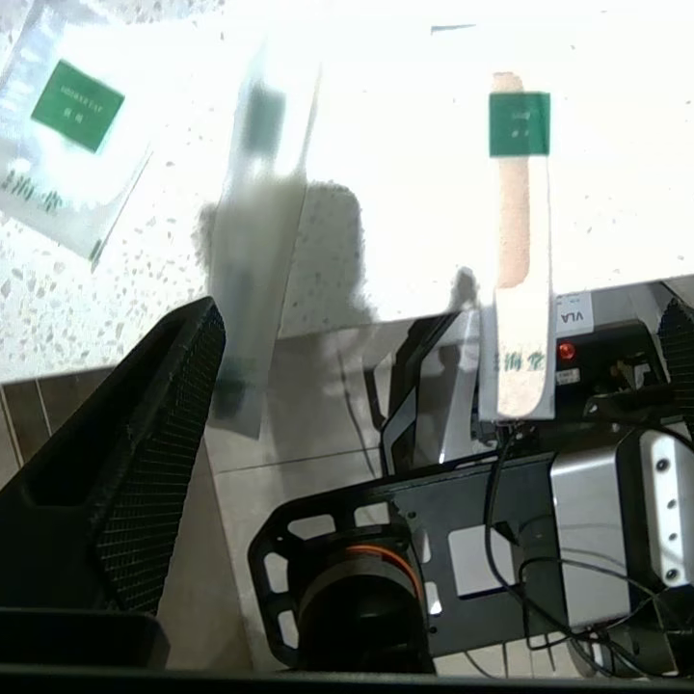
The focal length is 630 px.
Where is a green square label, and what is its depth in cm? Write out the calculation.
Position in the image: (76, 107)
Edge pixels: (62, 134), (92, 78)
Apparent size = sqrt((92 - 62)^2 + (134 - 78)^2) = 64 px
Physical size ≈ 2.7 cm
Depth = focal length * physical size / apparent size = 630 * 2.7 / 64 = 26.6 cm
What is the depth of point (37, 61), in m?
0.263
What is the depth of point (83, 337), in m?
0.296
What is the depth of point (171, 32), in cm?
27.4
